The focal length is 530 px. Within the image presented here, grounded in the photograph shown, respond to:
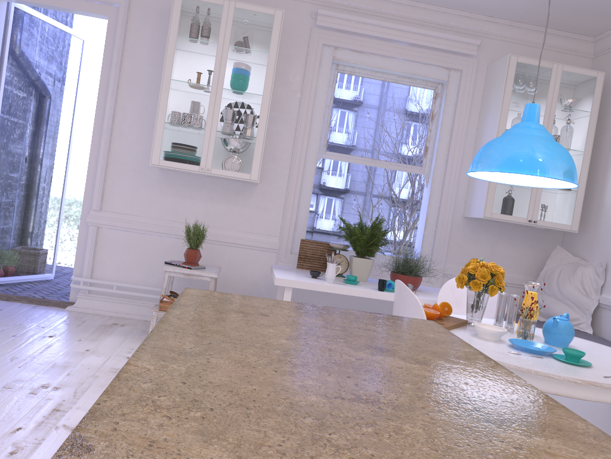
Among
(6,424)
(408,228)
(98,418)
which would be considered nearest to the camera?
(98,418)

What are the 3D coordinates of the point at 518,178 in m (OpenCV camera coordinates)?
(1.24, -0.30, 3.07)

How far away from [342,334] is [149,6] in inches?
157

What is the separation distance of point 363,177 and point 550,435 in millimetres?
7306

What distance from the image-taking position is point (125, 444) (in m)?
0.48

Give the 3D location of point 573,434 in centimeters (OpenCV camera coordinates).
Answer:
(35, 27, 69)

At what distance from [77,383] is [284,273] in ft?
4.92

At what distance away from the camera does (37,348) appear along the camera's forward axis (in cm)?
323

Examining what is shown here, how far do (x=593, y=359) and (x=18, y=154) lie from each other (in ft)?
15.2

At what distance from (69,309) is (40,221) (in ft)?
4.04

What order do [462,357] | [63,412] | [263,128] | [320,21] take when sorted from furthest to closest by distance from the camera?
[320,21]
[263,128]
[63,412]
[462,357]

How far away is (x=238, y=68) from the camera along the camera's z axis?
3966 millimetres

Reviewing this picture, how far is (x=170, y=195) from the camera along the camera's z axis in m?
4.35

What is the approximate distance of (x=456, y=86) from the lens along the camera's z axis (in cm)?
458

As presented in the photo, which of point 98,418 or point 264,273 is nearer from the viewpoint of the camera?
point 98,418

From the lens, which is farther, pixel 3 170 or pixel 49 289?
pixel 49 289

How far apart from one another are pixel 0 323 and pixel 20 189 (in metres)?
1.59

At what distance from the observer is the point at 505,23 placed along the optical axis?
4.49m

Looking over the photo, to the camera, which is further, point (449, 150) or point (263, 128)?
point (449, 150)

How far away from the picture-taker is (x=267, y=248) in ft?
14.6

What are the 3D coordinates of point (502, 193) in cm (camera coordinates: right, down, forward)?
(157, -29, 422)

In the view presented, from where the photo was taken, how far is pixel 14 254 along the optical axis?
15.8 feet

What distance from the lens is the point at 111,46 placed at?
4.29 m
